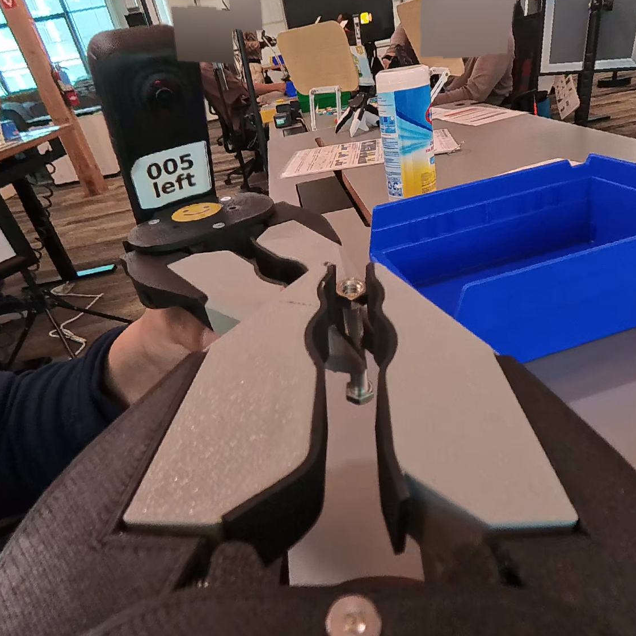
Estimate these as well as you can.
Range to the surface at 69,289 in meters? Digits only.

2.881

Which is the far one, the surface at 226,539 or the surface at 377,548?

surface at 377,548

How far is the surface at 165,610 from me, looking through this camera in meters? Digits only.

0.053

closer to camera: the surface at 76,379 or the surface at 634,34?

surface at 76,379

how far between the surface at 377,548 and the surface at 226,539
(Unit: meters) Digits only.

0.246

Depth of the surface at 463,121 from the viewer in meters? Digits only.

1.311

